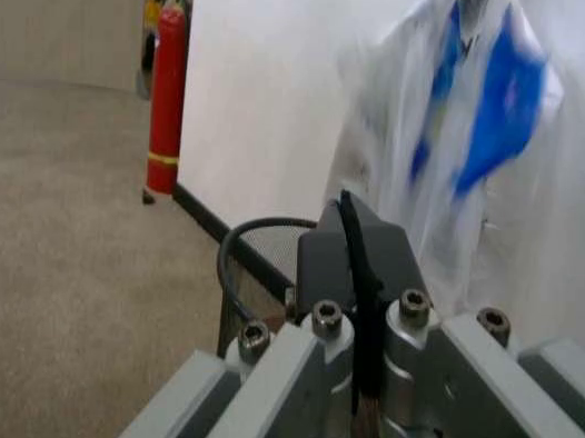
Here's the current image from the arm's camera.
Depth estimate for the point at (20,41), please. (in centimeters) 190.7 cm.
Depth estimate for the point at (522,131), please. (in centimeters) 42.6 cm.
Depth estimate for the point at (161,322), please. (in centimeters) 69.8 cm.
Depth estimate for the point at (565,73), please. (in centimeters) 44.9 cm.
